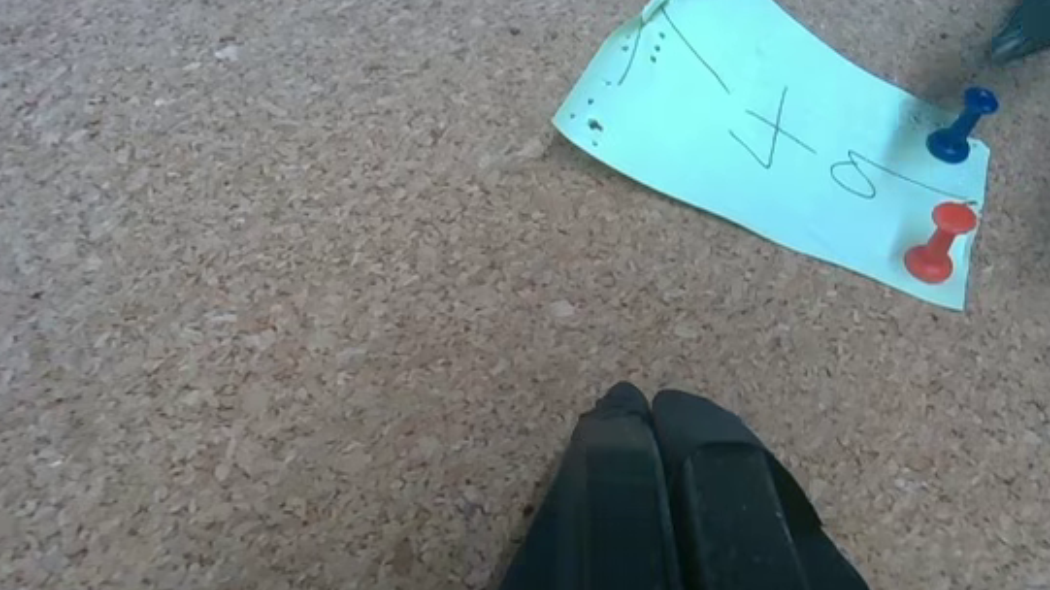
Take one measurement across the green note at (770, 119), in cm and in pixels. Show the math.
Actual size ~ 7.4 cm
Edges: (629, 21), (971, 260)
Apparent size = sqrt((971 - 629)**2 + (260 - 21)**2) = 417 px
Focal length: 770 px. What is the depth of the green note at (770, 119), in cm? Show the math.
Depth = focal length * actual size / apparent size = 770 * 7.4 / 417 = 13.7 cm
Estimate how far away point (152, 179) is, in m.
0.12
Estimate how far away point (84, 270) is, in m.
0.11
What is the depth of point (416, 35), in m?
0.15
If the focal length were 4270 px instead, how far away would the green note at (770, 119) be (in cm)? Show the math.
Depth = focal length * actual size / apparent size = 4270 * 7.4 / 417 = 75.8 cm
